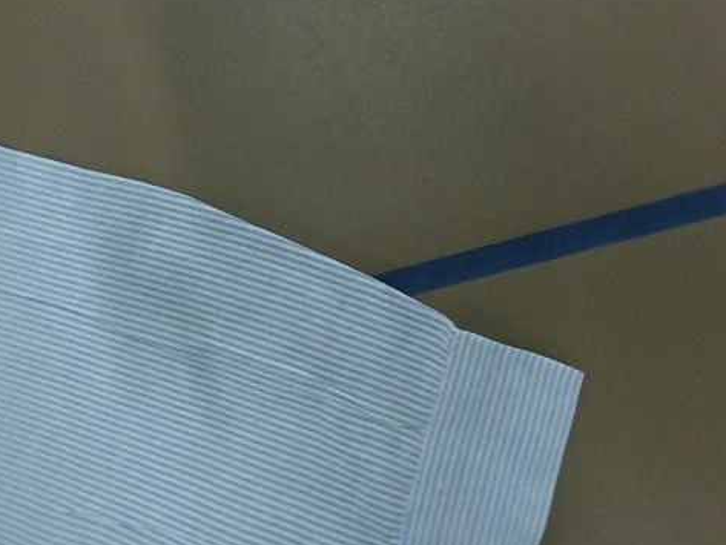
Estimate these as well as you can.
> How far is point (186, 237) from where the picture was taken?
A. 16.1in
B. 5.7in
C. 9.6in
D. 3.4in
C. 9.6in
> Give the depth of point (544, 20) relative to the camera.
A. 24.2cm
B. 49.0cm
A. 24.2cm
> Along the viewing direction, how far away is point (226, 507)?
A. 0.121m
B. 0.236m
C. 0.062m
B. 0.236m
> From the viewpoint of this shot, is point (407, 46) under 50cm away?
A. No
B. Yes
B. Yes
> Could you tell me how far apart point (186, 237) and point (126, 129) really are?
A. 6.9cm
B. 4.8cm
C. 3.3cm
B. 4.8cm
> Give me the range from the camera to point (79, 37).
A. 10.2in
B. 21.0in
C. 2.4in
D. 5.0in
A. 10.2in
